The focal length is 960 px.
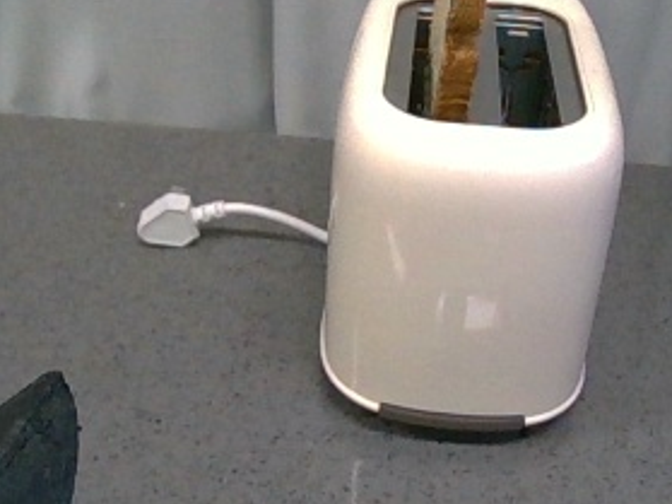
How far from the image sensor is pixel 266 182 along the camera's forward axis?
2.205ft

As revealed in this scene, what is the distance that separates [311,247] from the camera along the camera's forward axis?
608 mm

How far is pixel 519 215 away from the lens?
0.394m

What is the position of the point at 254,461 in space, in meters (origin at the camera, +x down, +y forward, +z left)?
(0.099, 0.461, 0.038)

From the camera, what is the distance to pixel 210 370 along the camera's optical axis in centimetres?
51.1

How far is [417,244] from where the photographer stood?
1.335 feet

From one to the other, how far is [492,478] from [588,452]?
5.3cm

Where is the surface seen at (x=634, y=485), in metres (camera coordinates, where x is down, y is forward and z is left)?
(0.111, 0.453, -0.142)

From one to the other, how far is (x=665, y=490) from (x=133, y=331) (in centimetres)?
29.0

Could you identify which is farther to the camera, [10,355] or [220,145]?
[220,145]

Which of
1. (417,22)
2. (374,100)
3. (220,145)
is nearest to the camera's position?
(374,100)

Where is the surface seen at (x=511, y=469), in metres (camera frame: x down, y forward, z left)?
(0.104, 0.460, -0.085)

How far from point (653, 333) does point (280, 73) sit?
0.324 metres

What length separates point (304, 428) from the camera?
1.573 ft

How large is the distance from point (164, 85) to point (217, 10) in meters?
0.076

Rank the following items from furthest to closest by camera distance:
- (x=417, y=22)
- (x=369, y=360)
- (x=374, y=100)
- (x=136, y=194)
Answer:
(x=136, y=194) > (x=417, y=22) > (x=369, y=360) > (x=374, y=100)

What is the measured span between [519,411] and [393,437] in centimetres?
6.3

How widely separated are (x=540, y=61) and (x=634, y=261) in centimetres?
17.3

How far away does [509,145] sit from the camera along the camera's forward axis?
38.6cm

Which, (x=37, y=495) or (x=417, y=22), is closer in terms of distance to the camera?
(x=37, y=495)

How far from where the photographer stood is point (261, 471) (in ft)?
1.494

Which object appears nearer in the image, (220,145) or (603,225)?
(603,225)

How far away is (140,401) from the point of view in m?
0.492
